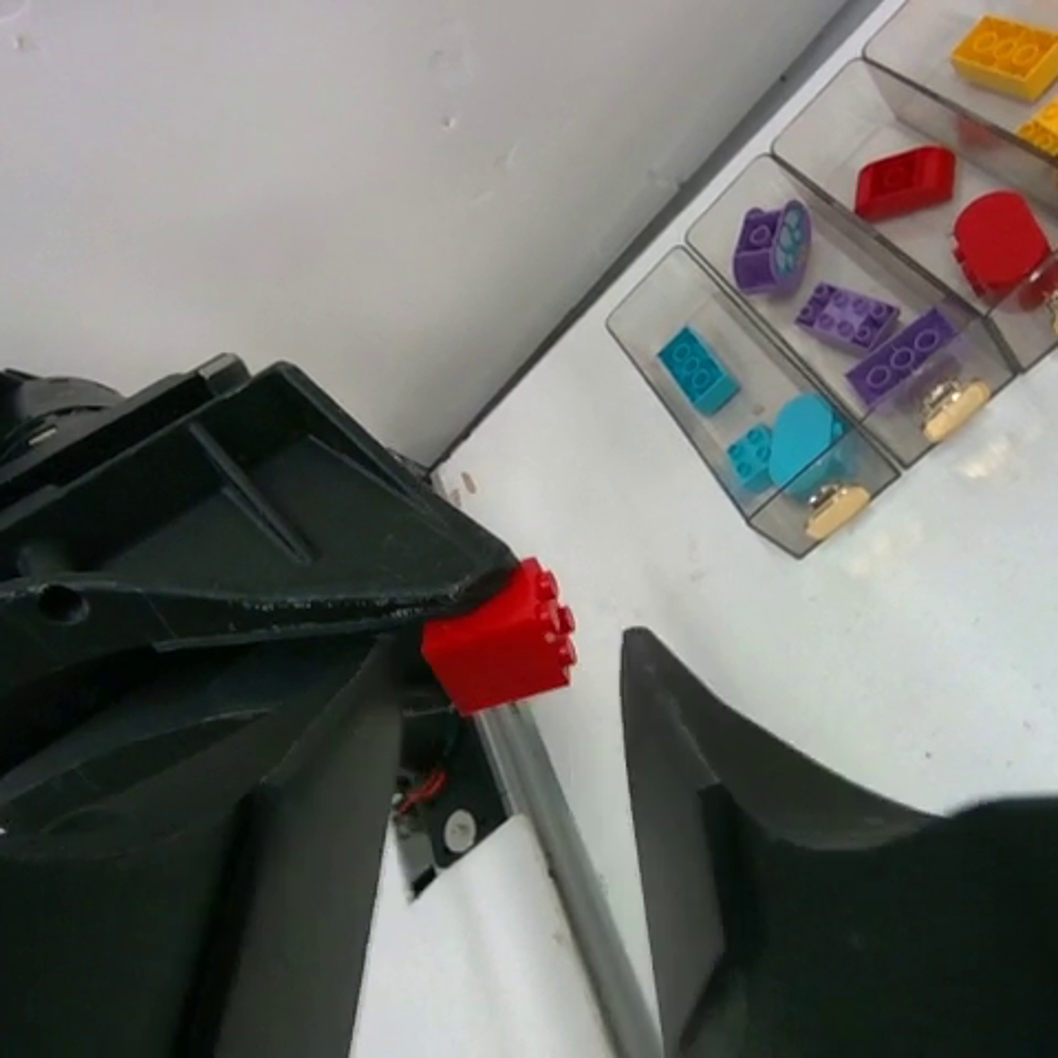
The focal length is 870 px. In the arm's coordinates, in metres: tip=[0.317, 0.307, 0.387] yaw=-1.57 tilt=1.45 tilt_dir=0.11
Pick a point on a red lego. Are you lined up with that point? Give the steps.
Red lego: at (505, 651)
Going straight down, the gripper lands at: (511, 647)
Error right in the picture ~ 0.003 m
Error up in the picture ~ -0.003 m
Picture right, in the arm's axes = (cos(yaw), sin(yaw)) = (cos(-1.57), sin(-1.57)) = (0.001, -1.000)
Picture up, in the arm's axes = (-sin(yaw), cos(yaw)) = (1.000, 0.001)
Move = error right * picture right + error up * picture up = 0.003 * (0.001, -1.000) + (-0.003) * (1.000, 0.001) = (-0.003, -0.003) m
Target = tip + move = (0.317, 0.307) + (-0.003, -0.003) = (0.314, 0.304) m
Distance to move = sqrt((-0.003)**2 + (-0.003)**2) = 0.004 m
Lined up (within 0.02 m)? 0.004 < 0.02, so yes
